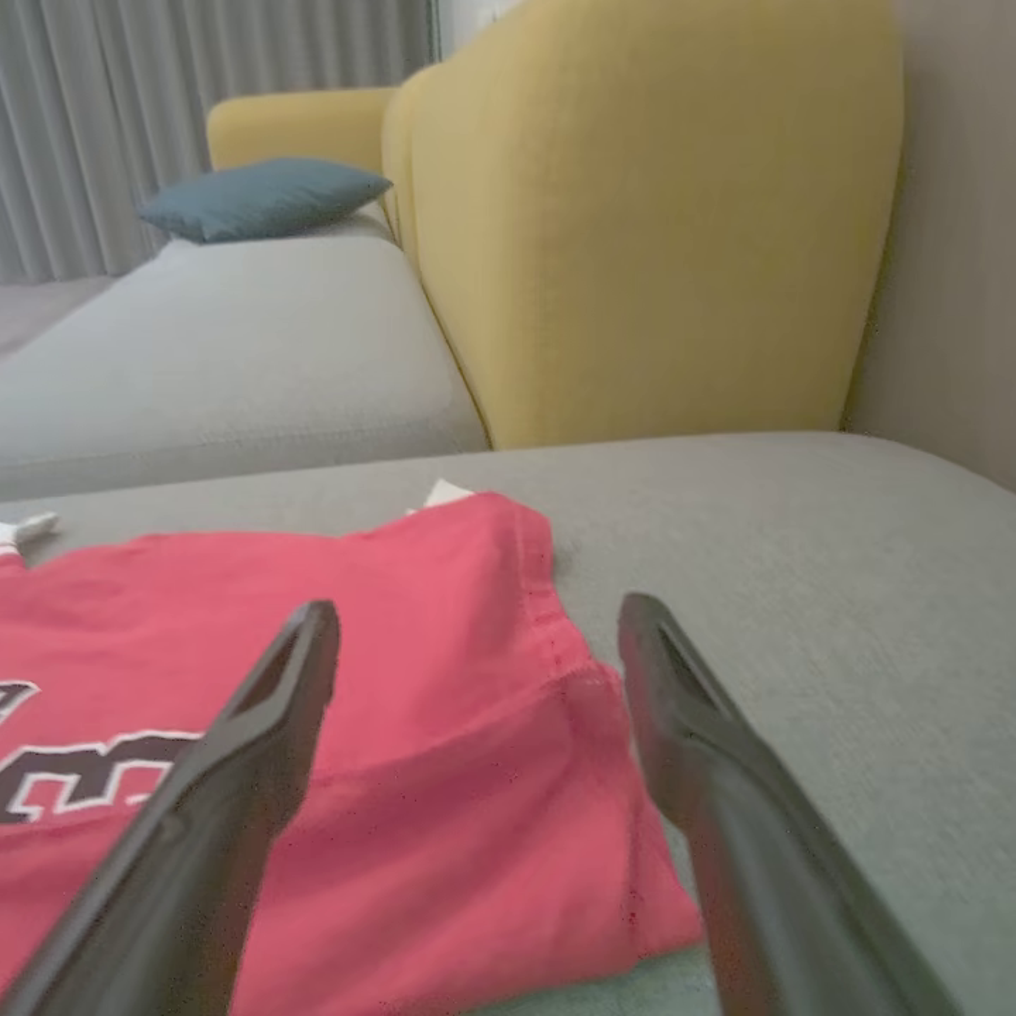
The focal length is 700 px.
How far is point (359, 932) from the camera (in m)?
0.173
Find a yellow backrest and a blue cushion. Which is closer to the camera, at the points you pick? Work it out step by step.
Yellow backrest: pixel (641, 153), depth ≈ 48.2 cm
Blue cushion: pixel (282, 195), depth ≈ 155.5 cm
Depths: 48.2 < 155.5
Answer: yellow backrest
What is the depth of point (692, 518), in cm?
36.6
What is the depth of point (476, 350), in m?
0.711
